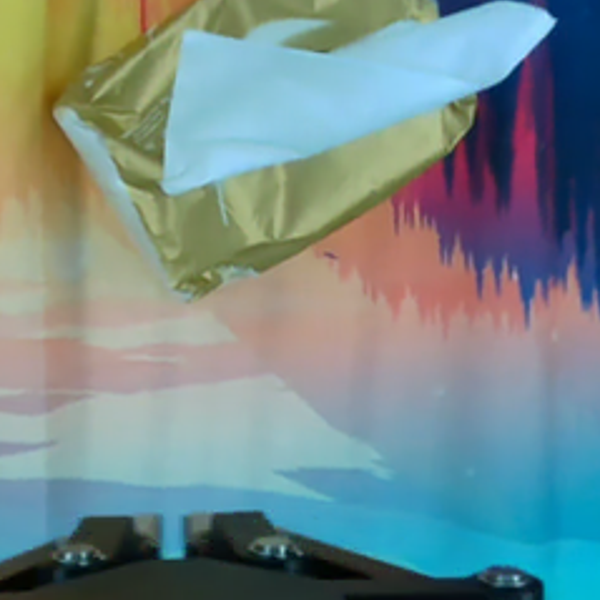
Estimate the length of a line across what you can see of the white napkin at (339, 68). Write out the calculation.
True size ~ 12.3 cm
Edges: (168, 117), (542, 11)
Size in pixels = sqrt((542 - 168)**2 + (117 - 11)**2) = 389 px
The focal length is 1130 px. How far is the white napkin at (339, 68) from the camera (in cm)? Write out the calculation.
Depth = focal length * true size / size in pixels = 1130 * 12.3 / 389 = 35.7 cm
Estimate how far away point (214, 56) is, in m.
0.360
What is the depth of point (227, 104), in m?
0.365
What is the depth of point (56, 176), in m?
0.434
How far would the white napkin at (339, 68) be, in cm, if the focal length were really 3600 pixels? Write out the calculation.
Depth = focal length * true size / size in pixels = 3600 * 12.3 / 389 = 113.8 cm
